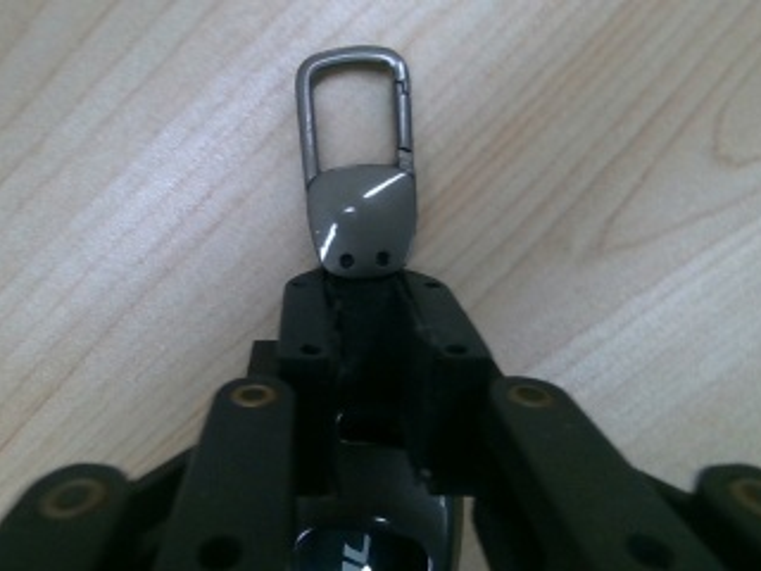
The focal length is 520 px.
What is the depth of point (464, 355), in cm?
7.2
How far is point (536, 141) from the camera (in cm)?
10.2
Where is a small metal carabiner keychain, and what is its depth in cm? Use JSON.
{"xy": [360, 196], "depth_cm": 8.4}
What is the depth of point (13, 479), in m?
0.119
